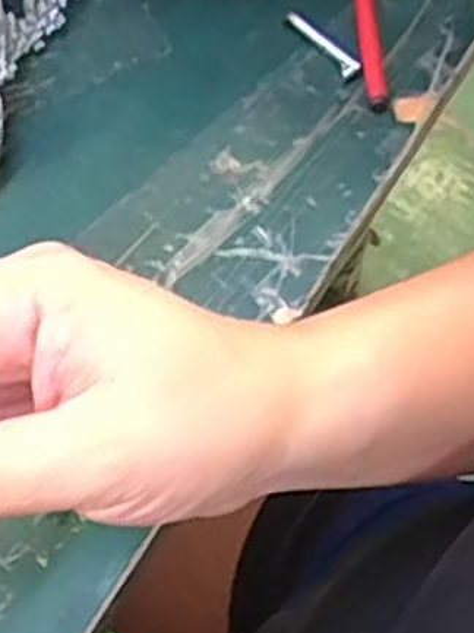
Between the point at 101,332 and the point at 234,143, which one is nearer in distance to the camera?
the point at 101,332

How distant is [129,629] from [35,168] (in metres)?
0.360

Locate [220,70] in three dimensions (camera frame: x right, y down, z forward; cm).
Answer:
(-0.7, -10.5, 41.3)

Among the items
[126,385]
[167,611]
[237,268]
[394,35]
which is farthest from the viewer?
[167,611]

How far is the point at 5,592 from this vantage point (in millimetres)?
320

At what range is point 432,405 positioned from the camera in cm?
25.5

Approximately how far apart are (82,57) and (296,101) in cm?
9.6

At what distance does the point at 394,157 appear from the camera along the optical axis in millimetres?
390

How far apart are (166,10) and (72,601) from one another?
0.844 feet

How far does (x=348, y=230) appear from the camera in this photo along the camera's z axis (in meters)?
0.375

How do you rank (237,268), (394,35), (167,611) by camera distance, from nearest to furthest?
(237,268) < (394,35) < (167,611)

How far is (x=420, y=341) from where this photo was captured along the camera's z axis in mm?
255

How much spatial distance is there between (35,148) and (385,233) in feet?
2.801

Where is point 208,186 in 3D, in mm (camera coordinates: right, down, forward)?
(-11, -53, 388)

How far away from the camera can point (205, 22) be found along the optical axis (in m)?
0.425

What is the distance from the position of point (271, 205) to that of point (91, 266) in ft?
0.544

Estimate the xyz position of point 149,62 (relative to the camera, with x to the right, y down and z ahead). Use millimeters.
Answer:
(-37, -109, 416)

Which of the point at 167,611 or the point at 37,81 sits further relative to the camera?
the point at 167,611

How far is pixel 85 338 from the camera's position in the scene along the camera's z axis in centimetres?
21.6

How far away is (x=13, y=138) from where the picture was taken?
1.320 ft

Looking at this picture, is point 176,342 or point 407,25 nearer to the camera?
point 176,342

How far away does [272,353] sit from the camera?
232 mm

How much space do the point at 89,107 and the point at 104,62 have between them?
2.4 cm
